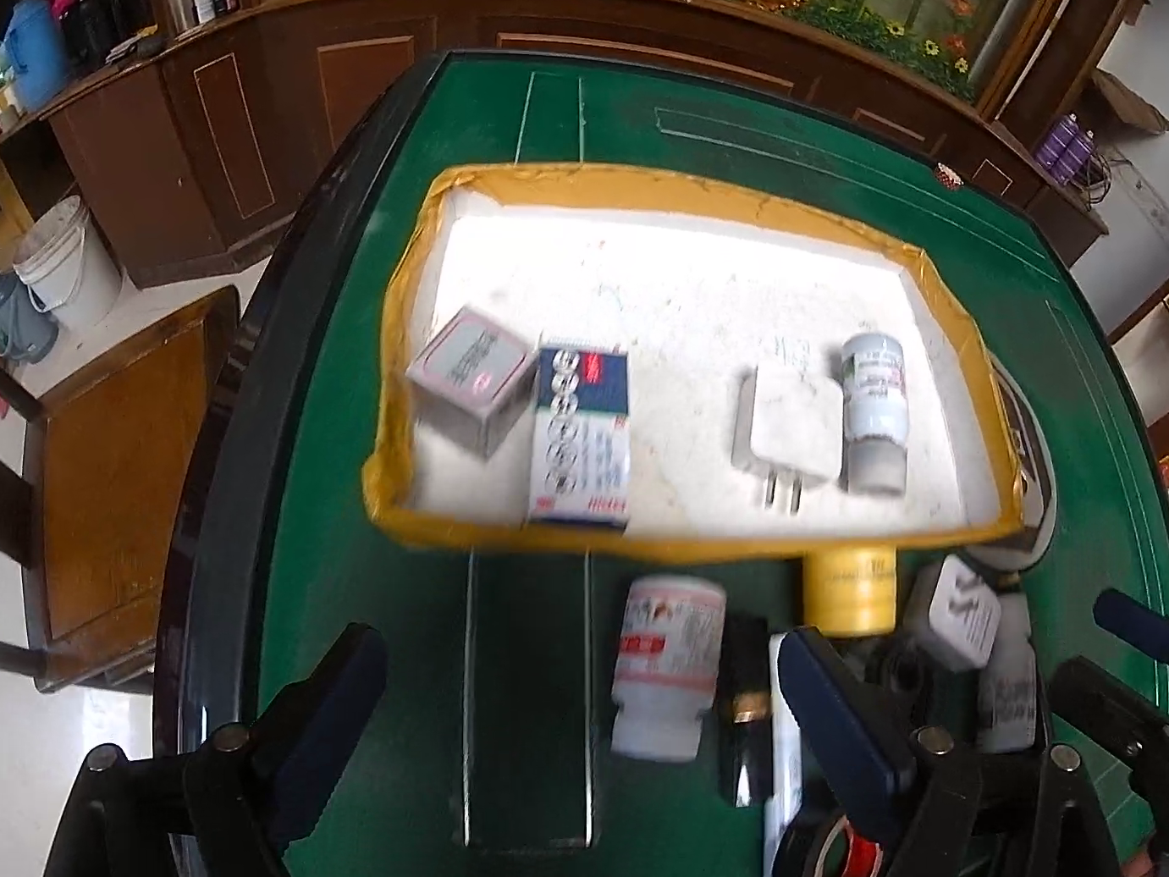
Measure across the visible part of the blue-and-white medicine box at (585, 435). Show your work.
Real size ~ 3.4 cm
Endpoints: (533, 433), (630, 438)
Size in the image = sqrt((630 - 533)**2 + (438 - 433)**2) = 97 px
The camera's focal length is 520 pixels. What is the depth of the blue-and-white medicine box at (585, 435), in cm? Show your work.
Distance = focal length * real size / size in the image = 520 * 3.4 / 97 = 18.2 cm
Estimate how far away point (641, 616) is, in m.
0.167
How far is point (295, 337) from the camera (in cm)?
21.4
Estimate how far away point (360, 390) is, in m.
0.217
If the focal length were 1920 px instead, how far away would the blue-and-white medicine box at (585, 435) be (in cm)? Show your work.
Distance = focal length * real size / size in the image = 1920 * 3.4 / 97 = 67.3 cm
